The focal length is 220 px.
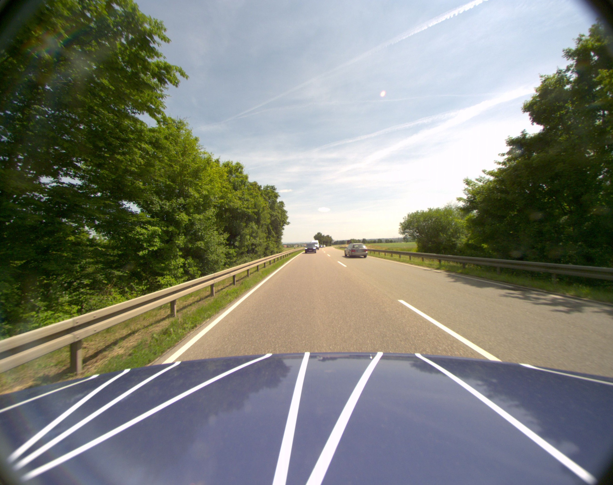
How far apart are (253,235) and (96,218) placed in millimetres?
11901

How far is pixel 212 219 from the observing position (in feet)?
39.2

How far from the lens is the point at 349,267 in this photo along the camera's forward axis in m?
14.3

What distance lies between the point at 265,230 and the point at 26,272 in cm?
1881

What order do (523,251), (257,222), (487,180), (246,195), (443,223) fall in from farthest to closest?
(443,223), (257,222), (246,195), (487,180), (523,251)

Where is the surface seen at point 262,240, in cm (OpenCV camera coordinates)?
(-424, -37, 2015)

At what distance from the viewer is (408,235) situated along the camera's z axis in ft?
118

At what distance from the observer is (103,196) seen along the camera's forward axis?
7205mm

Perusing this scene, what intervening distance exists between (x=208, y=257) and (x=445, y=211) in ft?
109

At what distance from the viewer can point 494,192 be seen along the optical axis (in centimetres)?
1022

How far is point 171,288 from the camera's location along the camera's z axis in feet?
28.5

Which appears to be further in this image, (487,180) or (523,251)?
(487,180)

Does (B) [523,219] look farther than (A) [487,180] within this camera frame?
No

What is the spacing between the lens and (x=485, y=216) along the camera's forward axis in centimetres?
1160

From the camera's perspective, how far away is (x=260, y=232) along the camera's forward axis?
795 inches

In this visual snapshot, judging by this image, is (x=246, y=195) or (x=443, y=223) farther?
(x=443, y=223)

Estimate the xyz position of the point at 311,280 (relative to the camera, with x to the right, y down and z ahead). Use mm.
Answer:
(150, 1604, 9731)

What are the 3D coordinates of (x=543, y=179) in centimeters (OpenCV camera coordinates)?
(919, -255, 837)

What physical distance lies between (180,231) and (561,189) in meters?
14.7

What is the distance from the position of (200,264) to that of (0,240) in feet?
19.7

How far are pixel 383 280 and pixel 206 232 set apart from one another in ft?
27.4

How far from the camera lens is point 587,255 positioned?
7309 millimetres

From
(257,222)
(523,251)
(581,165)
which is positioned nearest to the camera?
(581,165)
